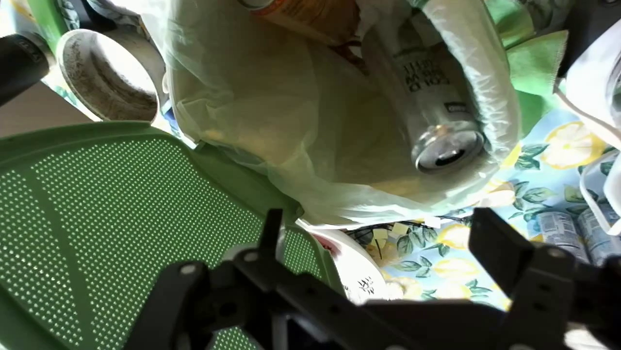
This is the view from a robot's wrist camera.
[request] How far back from the lens is the silver can located at (432, 107), in inches?
[reply] About 10.7 inches.
[request] The lid located at (107, 233) — depth, in inches?
[reply] About 8.6 inches.
[request] How far back from the lens is pixel (356, 93), in inches?
[reply] About 16.2 inches.
[request] Which is farther from the spot the photo was taken from, pixel (24, 249) or the orange can located at (310, 17)?
[reply] The orange can located at (310, 17).
[request] Tell me how far into the scene pixel (605, 171) sits, measured from the camera. Measure in inches.
[reply] About 17.5 inches.
[request] What's the as-the-crow-flies distance from the orange can located at (310, 17) to the lid located at (107, 233), in inches?
[reply] About 9.1 inches.
